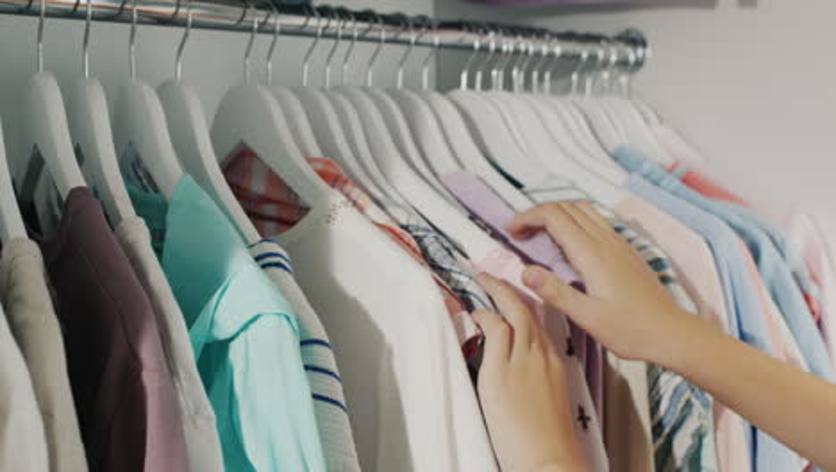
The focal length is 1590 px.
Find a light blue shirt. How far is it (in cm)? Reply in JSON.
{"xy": [774, 236], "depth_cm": 162.0}
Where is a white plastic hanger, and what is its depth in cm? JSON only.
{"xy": [415, 183], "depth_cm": 142.9}
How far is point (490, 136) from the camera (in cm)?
157.6
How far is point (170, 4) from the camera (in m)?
1.375
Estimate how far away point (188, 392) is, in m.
1.065
